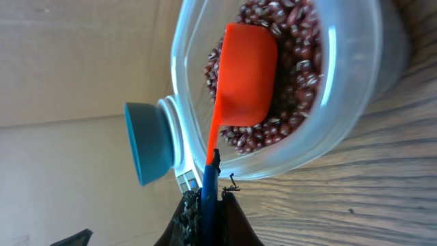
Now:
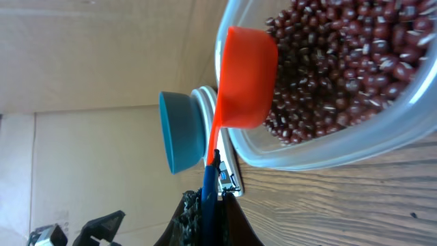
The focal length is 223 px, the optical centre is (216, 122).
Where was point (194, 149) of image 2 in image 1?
[162, 159]
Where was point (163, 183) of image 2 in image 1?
[136, 194]
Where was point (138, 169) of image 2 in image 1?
[109, 182]
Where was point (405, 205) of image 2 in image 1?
[345, 202]
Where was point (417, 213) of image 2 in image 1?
[353, 209]
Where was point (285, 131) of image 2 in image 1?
[239, 141]
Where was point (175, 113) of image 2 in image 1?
[140, 124]
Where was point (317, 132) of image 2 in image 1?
[266, 142]
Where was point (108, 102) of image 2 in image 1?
[72, 113]
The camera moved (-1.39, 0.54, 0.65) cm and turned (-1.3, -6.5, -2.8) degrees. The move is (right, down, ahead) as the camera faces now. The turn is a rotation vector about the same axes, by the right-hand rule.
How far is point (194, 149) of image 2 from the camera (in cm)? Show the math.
In image 1: (162, 159)
Lens distortion: small
With the camera's turn undone = (162, 159) rotated by (1.3, 6.5, 2.8) degrees = (187, 151)
Shift in x = 187 − 194 = -7 px, too small to triangulate
Depth by eye ≈ 39.3 cm
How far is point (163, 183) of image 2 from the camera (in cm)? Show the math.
In image 1: (136, 194)
Lens distortion: small
With the camera's turn undone = (136, 194) rotated by (1.3, 6.5, 2.8) degrees = (161, 183)
Shift in x = 161 − 163 = -2 px, too small to triangulate
Depth by eye ≈ 116.3 cm
